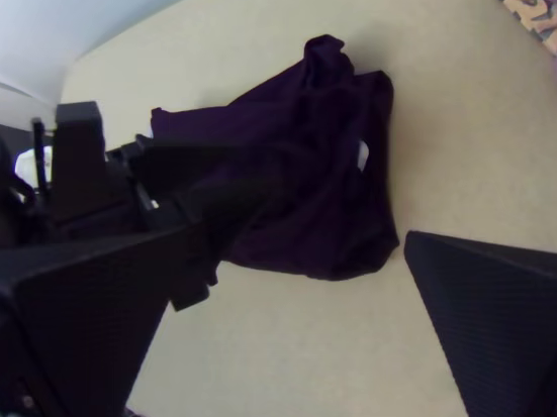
the small white tag seen at (363, 154) observed depth = 12 inches
distance between pixel (268, 10) and the small white tag seen at (363, 154) = 10 inches
pixel (65, 127) distance from pixel (545, 99) = 15 inches
